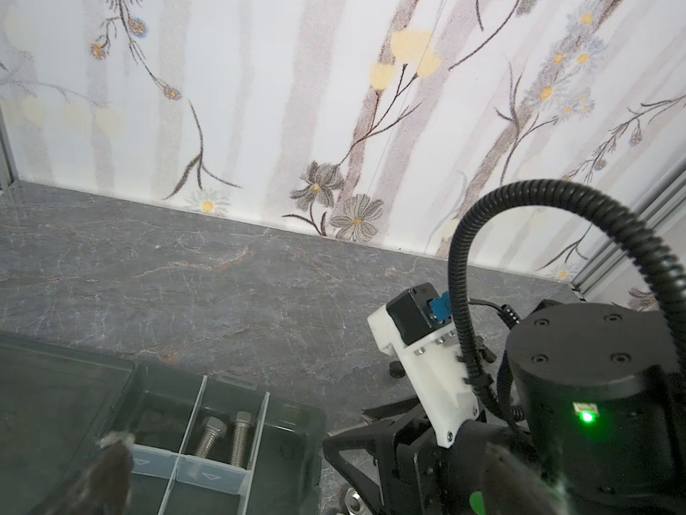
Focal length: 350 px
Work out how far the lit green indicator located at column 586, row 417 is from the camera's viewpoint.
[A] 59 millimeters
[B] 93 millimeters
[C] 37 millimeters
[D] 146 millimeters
[D] 146 millimeters
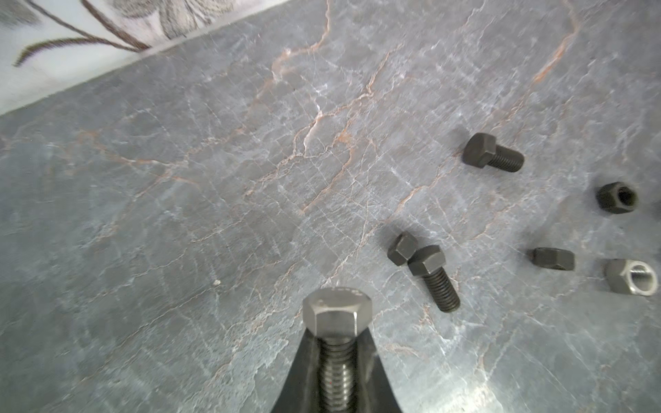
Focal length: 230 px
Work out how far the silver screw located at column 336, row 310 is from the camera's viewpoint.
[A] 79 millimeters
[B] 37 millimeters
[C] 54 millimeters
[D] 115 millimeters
[A] 79 millimeters
